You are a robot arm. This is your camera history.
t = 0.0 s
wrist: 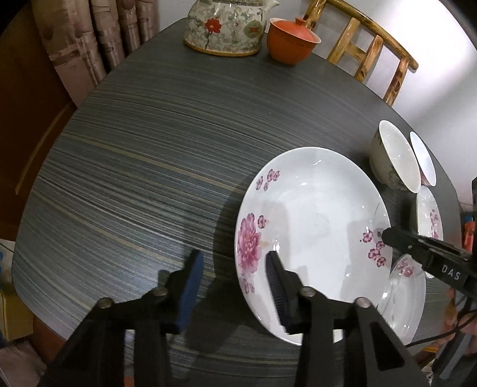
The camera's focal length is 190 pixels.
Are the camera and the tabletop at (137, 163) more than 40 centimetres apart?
No

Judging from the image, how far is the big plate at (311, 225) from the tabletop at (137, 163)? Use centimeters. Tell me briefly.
About 18.1 centimetres apart.

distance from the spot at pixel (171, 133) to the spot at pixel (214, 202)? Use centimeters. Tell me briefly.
~8.7 centimetres

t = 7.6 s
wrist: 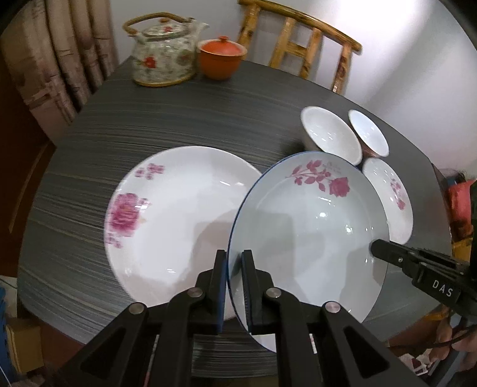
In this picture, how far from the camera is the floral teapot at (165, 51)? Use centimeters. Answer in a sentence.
It's 23.9 centimetres away.

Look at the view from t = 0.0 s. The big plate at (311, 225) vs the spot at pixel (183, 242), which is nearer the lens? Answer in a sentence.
The spot at pixel (183, 242) is in front.

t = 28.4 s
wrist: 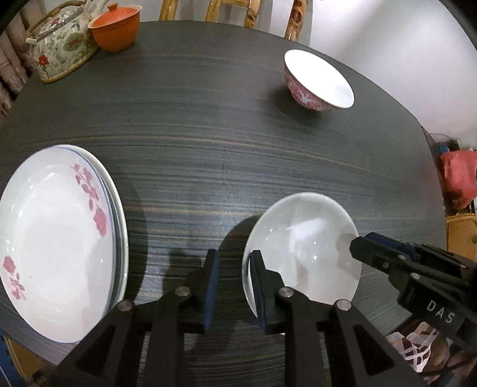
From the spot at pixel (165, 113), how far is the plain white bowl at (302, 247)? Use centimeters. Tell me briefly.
Looks like 19.9 centimetres.

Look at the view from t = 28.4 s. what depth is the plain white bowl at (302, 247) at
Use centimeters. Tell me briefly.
Somewhere near 16.0 centimetres.

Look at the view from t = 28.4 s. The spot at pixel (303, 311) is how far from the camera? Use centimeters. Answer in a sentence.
The spot at pixel (303, 311) sits about 6.2 centimetres away.

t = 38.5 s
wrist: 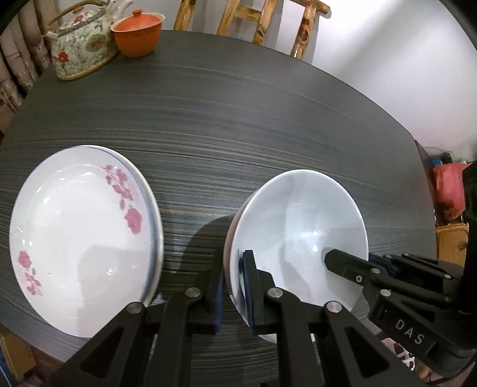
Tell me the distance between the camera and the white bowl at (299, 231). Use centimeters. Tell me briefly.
Roughly 14.9 centimetres from the viewpoint.

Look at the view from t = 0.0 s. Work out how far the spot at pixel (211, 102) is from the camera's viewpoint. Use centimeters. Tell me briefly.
20.7 centimetres.

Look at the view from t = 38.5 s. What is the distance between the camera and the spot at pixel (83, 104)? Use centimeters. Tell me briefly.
18.5 centimetres or so.

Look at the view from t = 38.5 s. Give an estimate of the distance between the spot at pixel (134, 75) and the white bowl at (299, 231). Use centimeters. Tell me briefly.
Roughly 31.1 centimetres in a straight line.

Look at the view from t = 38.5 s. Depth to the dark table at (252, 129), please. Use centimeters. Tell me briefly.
Around 24.6 centimetres.

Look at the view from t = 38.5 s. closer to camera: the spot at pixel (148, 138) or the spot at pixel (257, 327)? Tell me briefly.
Should be the spot at pixel (257, 327).

